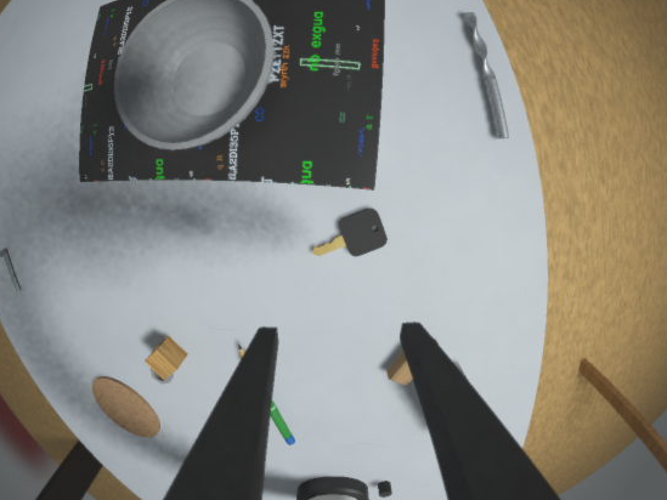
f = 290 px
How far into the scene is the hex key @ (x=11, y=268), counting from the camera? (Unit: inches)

Close to 7.4 inches.

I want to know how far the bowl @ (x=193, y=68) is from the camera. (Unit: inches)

Roughly 4.9 inches.

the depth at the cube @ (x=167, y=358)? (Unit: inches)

Around 7.6 inches.

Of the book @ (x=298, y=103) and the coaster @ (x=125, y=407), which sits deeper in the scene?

The coaster sits farther back.

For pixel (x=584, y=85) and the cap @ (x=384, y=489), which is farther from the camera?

Pixel (x=584, y=85) is deeper.

